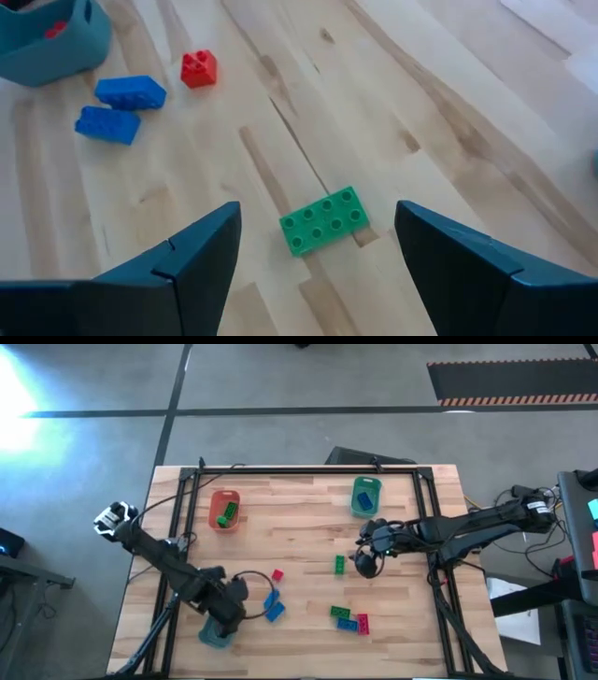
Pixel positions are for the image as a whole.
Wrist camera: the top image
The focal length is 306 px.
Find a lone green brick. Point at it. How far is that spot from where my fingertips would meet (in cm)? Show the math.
Where the fingertips would meet: at (327, 218), depth ≈ 10.9 cm
Lone green brick: at (325, 221), depth ≈ 23.0 cm
Ahead = object depth − fingertip depth = 23.0 − 10.9 = 12.1 cm
Right of the fingertips ≈ 1.0 cm
Down from the fingertips ≈ 2.4 cm
Distance = √(ahead² + right² + down²) = √(12.1² + 1.0² + 2.4²) = 12.4 cm
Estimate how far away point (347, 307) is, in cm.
22.6
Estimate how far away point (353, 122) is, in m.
0.274
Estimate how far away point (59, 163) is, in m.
0.344
